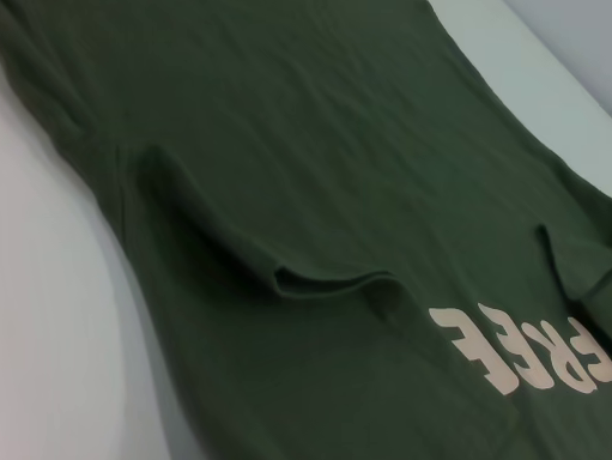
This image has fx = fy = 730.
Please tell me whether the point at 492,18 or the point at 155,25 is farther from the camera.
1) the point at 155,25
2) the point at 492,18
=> 2
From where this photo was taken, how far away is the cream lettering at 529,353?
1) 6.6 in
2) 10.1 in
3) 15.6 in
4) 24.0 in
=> 3
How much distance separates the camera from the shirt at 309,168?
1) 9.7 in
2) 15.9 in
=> 2
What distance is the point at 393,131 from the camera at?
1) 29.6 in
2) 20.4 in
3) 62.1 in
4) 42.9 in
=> 2
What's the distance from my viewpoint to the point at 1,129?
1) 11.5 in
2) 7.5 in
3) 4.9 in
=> 1
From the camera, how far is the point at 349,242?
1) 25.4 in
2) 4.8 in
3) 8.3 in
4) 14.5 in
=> 4
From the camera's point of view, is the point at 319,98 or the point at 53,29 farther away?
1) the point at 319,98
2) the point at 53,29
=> 1
